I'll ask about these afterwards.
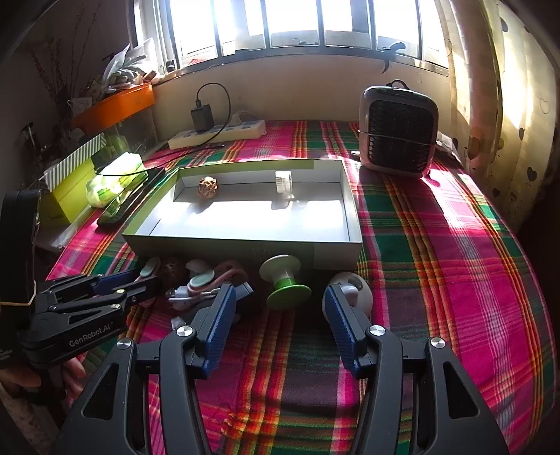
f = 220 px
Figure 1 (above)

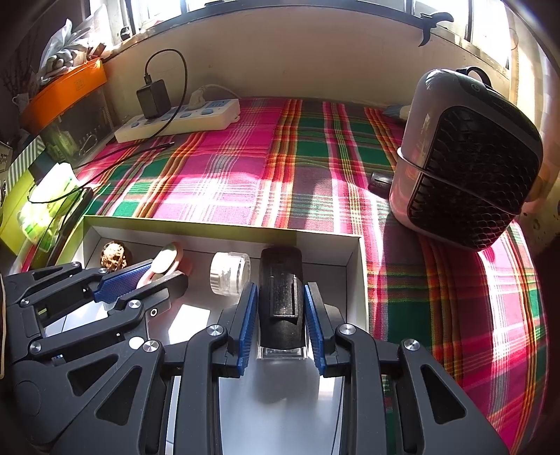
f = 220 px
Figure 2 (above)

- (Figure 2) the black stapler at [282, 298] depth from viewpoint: 0.109 m.
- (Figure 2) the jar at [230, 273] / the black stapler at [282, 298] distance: 0.031 m.
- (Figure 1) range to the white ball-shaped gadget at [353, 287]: 0.141 m.
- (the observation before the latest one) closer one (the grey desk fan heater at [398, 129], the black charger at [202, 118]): The grey desk fan heater.
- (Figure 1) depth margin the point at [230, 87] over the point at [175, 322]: 0.351 m.
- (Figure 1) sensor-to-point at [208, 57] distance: 0.471 m.
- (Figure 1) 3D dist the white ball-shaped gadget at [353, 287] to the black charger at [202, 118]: 0.504 m.
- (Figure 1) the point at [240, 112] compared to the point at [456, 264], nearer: The point at [456, 264].
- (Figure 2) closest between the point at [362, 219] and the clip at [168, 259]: The clip at [168, 259].
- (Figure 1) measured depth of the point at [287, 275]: 0.157 m.
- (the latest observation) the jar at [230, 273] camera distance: 0.115 m.
